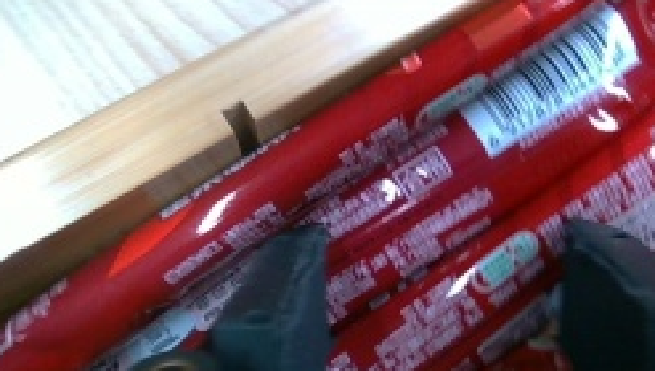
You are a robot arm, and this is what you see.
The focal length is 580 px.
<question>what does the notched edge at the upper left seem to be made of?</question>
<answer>it looks like it's made of light-coloured wood.</answer>
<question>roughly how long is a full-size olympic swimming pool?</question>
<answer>an olympic pool is 50 metres long.</answer>
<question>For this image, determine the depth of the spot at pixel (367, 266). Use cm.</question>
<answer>9.7 cm</answer>
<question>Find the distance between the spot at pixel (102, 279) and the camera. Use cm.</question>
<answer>8.7 cm</answer>
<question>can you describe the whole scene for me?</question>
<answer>several glossy red packets covered in small pale text lie side by side along a light wooden edge that has a small notch in it. one of them has a barcode near the top right, and a pale surface shows beyond the wood. two dark gripper fingers poke in at the bottom of the view.</answer>
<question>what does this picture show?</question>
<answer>a close-up of several shiny red packets with pale printing lying beside a wooden edge, with two dark gripper fingers reaching in from the bottom.</answer>
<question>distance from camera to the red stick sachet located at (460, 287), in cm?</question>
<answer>9.4 cm</answer>
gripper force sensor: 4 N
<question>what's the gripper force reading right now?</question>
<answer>it's reading 4 N.</answer>
